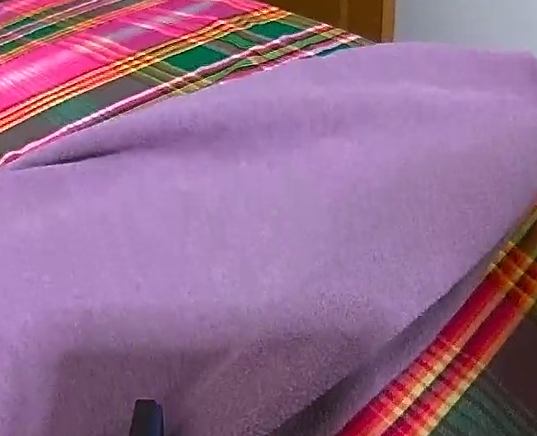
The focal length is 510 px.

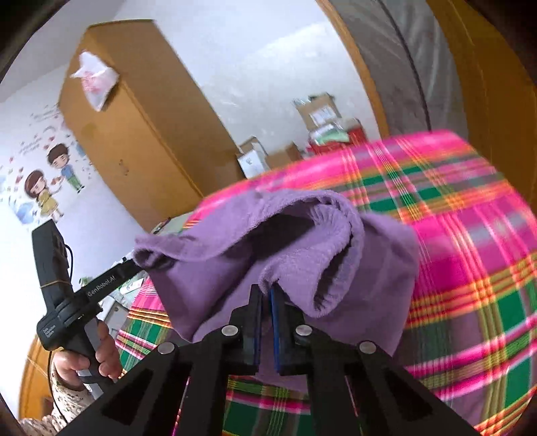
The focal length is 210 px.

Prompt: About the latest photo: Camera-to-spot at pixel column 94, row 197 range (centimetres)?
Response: 113.7 cm

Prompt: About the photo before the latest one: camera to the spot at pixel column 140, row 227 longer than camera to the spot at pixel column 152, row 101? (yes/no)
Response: no

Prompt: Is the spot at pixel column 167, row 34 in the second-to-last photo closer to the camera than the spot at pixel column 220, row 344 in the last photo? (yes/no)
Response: no

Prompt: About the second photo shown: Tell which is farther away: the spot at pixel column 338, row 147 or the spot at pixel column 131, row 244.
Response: the spot at pixel column 131, row 244

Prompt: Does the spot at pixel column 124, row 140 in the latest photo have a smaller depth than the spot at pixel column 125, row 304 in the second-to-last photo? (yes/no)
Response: no

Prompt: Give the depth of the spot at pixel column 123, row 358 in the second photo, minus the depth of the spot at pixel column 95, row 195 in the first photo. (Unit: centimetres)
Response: 9.1 cm

